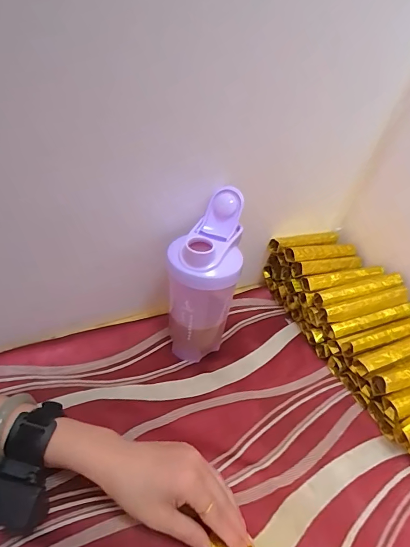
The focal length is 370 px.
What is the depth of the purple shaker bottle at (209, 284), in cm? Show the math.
Edges: (216, 191), (213, 352)
True size ≈ 20.1 cm
Apparent size = √((216 - 213)² + (352 - 191)²) = 161 px
Depth = focal length × true size / apparent size = 370 × 20.1 / 161 = 46.2 cm
